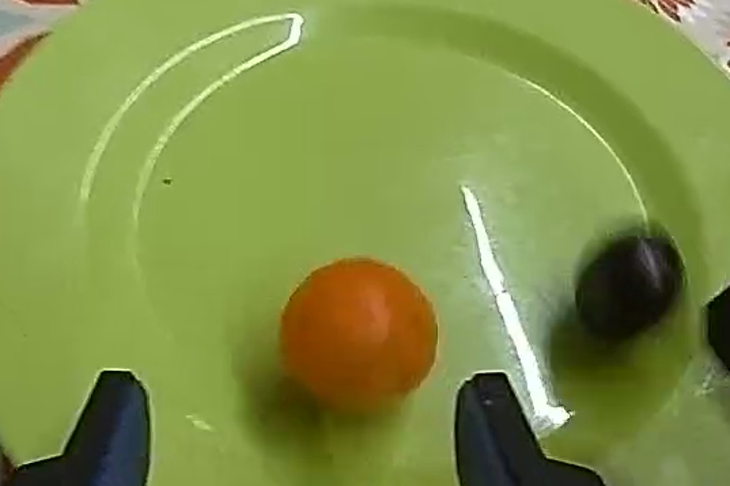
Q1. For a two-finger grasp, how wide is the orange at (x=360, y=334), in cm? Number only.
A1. 3.0

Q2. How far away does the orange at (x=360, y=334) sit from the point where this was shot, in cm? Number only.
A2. 15.6

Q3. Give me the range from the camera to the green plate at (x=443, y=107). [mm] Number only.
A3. 234

